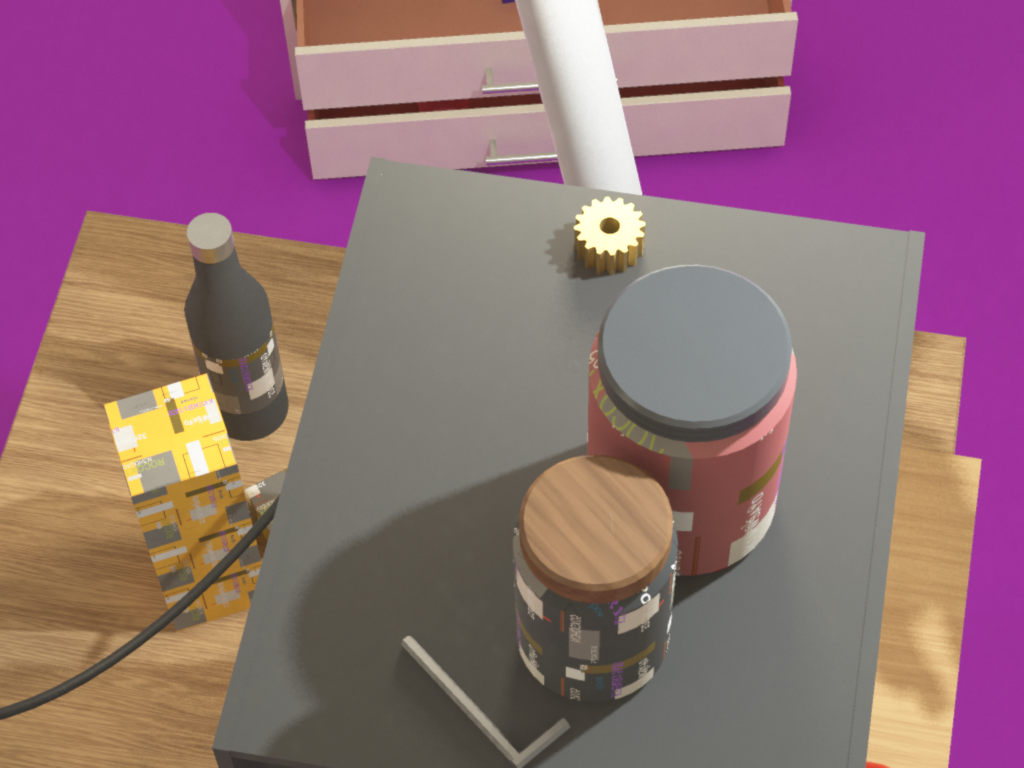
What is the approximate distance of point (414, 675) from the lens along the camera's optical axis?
98.5 centimetres

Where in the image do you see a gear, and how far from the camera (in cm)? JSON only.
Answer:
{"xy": [609, 236], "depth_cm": 108.2}

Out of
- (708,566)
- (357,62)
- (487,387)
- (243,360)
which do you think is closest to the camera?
(708,566)

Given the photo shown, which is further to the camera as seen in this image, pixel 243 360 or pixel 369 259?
pixel 243 360

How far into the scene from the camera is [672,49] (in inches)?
107.23

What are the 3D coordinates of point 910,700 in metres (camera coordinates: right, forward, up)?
(0.279, 1.605, -0.221)

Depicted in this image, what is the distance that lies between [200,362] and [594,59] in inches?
17.32

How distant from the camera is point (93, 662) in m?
1.633

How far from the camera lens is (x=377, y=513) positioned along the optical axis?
3.368 feet

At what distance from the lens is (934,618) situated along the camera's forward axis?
5.372ft

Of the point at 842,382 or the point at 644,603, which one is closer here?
the point at 644,603

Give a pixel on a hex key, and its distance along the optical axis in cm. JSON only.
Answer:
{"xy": [479, 715], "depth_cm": 96.9}

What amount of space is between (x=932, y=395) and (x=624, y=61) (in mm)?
1091

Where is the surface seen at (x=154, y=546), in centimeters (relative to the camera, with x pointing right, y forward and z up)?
(-23.9, 153.3, -10.9)

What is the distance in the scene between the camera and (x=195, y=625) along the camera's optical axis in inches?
64.76

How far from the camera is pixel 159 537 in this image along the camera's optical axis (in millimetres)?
1525

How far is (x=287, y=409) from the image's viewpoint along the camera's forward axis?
5.693 feet

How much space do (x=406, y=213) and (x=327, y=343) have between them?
8.2 centimetres

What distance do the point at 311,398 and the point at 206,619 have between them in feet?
2.034
